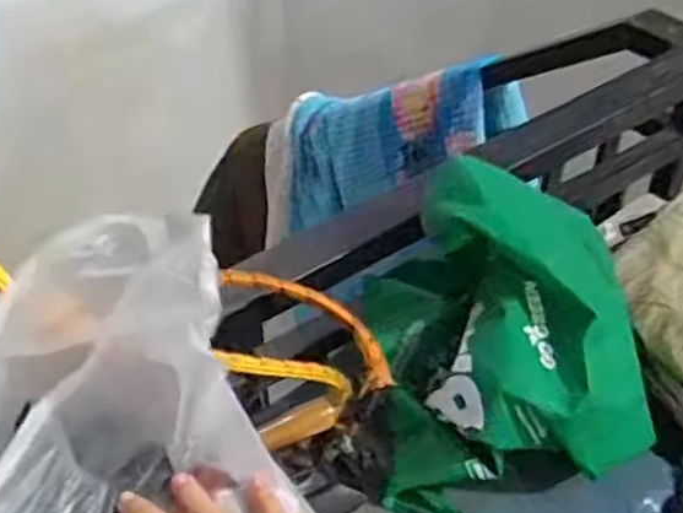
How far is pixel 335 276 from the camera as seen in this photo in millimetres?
1026

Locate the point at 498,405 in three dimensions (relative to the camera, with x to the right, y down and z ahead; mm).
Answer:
(143, 137, 765)

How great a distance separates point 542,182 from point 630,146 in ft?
0.666

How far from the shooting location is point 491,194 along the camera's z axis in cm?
82.7

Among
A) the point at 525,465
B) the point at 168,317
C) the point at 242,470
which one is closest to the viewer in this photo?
the point at 168,317

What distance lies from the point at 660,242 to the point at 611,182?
1.457 feet

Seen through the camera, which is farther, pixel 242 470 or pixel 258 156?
pixel 258 156

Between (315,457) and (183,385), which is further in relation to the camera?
(315,457)

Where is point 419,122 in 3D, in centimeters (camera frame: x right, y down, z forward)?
(16.0, -27.4, 179.2)

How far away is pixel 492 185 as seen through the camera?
841 mm

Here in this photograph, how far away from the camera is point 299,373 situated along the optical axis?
705 mm

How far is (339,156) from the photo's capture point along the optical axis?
6.742ft

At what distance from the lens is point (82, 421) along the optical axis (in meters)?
0.443

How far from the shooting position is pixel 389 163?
6.366ft

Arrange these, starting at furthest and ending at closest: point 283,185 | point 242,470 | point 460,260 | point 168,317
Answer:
1. point 283,185
2. point 460,260
3. point 242,470
4. point 168,317

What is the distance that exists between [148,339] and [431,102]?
1.421m

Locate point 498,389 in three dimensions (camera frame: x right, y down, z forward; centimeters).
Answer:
(14.4, 12.3, 76.8)

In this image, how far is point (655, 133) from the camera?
1315mm

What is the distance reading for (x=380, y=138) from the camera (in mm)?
1964

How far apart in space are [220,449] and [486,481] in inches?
16.88

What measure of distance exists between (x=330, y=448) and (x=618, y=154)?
80.1 cm

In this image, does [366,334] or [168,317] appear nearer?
[168,317]

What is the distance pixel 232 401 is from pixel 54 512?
11.2 centimetres
